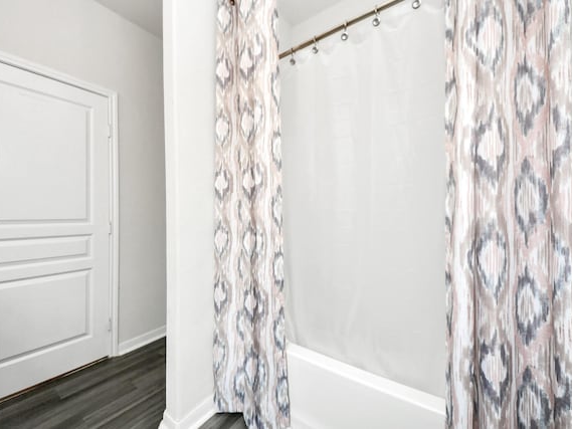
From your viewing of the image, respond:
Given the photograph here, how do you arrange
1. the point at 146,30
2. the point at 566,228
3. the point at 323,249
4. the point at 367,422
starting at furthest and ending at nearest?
the point at 146,30, the point at 323,249, the point at 367,422, the point at 566,228

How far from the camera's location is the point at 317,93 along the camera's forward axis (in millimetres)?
1379

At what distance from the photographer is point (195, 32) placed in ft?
3.91

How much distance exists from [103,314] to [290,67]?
7.14 ft

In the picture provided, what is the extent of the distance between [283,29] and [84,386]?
2805 millimetres

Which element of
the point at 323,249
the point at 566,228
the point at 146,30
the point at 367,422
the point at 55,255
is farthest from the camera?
the point at 146,30

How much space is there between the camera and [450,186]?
817mm

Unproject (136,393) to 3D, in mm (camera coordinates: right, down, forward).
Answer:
(-915, 1088, 1482)

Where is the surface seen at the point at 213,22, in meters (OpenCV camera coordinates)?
(-0.38, -1.00, 1.29)

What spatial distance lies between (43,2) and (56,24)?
4.7 inches

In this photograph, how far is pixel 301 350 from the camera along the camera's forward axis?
4.06ft

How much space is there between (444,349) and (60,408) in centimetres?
203

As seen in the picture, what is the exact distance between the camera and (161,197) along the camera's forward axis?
2215 mm

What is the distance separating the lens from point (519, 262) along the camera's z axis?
0.74 meters

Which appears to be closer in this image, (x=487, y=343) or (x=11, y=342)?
(x=487, y=343)

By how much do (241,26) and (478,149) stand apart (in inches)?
46.1

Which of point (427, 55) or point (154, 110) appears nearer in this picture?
point (427, 55)

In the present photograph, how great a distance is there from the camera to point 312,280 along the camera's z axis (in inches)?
56.1

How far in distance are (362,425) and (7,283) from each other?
2081mm

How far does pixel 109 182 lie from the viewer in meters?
1.87

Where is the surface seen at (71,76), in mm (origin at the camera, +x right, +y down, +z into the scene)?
(-1484, -952, 1667)

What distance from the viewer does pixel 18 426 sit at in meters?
1.23

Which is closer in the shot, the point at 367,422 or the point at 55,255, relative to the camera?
the point at 367,422
